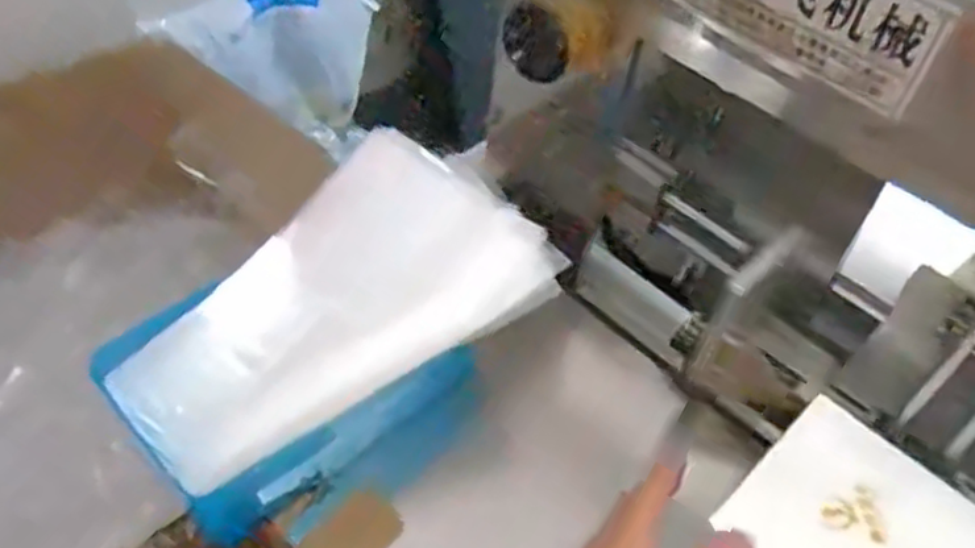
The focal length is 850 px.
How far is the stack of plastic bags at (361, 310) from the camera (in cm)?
48.6
